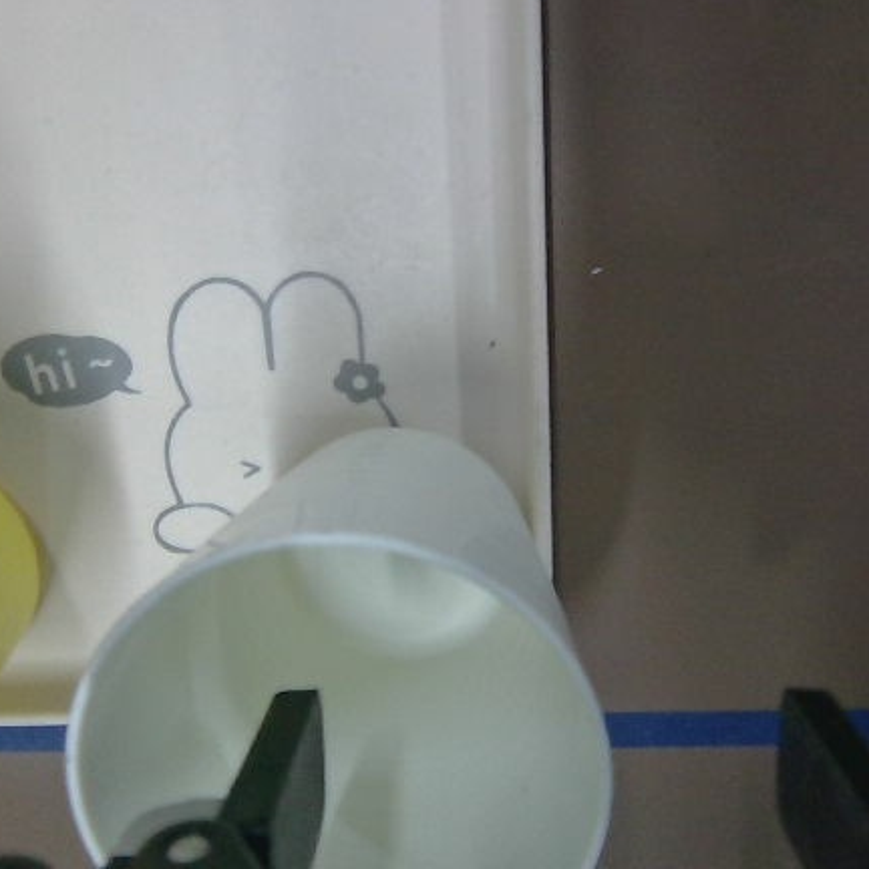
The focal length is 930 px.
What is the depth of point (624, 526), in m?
0.212
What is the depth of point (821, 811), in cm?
13.2
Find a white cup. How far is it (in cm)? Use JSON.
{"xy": [379, 582], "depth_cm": 21.4}
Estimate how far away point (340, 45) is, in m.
0.183
